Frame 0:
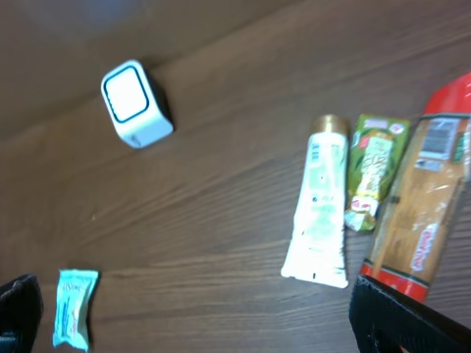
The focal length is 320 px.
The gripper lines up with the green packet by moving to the right.
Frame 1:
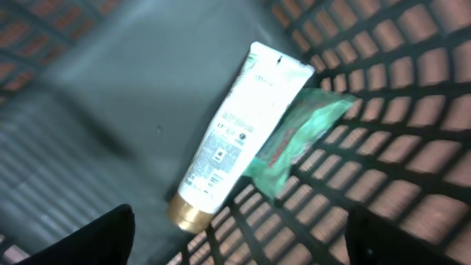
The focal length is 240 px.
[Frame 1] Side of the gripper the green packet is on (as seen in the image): right
